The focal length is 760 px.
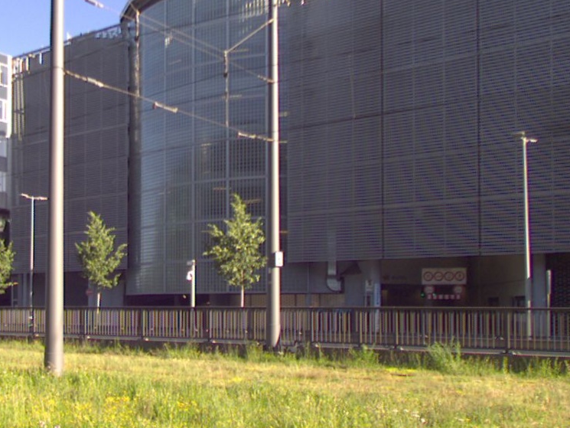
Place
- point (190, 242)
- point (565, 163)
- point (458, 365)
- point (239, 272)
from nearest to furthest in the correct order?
point (458, 365) < point (239, 272) < point (565, 163) < point (190, 242)

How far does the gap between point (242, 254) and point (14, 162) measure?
3256 centimetres

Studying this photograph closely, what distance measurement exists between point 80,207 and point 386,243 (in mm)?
24924

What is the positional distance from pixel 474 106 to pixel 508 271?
34.8 feet

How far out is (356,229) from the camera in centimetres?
4871

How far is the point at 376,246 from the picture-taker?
47974mm

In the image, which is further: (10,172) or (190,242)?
(10,172)

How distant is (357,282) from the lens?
51254mm

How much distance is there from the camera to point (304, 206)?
166 ft

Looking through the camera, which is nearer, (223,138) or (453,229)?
(453,229)

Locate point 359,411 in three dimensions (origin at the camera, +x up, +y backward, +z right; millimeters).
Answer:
(-2370, -9761, 897)

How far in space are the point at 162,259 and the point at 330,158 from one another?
13.3 meters

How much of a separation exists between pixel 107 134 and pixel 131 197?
699 centimetres

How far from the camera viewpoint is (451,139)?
46691 mm

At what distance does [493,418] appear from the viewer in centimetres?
903

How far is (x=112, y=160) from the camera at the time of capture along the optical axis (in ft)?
193

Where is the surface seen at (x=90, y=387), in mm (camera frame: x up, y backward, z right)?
(-2609, -11480, -2993)

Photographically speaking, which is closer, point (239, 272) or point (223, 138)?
point (239, 272)

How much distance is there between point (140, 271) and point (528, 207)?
26324 millimetres

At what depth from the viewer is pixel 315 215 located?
2053 inches

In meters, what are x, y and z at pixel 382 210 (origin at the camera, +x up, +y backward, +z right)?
(0.10, -48.07, 5.45)

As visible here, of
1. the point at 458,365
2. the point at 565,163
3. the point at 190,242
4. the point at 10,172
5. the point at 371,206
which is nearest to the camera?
the point at 458,365

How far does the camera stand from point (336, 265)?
51.9 m
